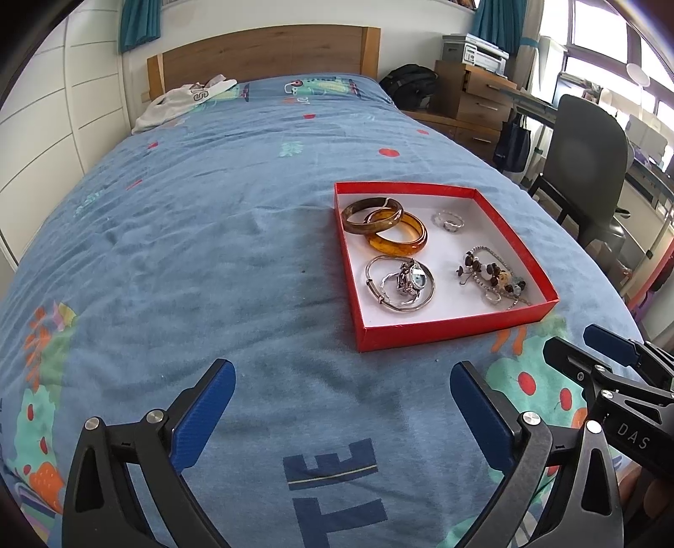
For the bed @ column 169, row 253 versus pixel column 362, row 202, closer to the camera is the bed @ column 169, row 253.
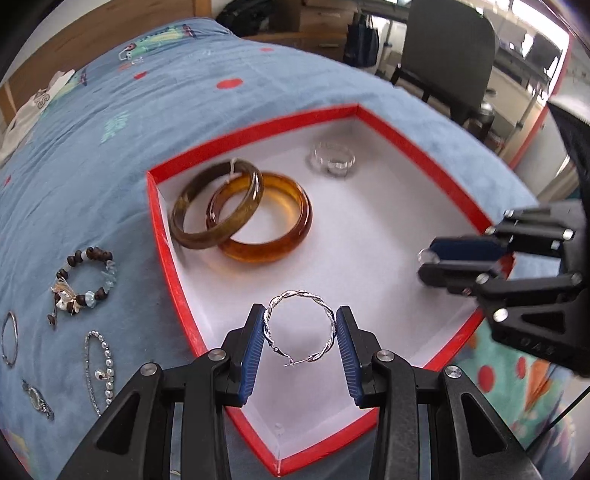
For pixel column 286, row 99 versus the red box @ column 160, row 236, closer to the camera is the red box @ column 160, row 236.
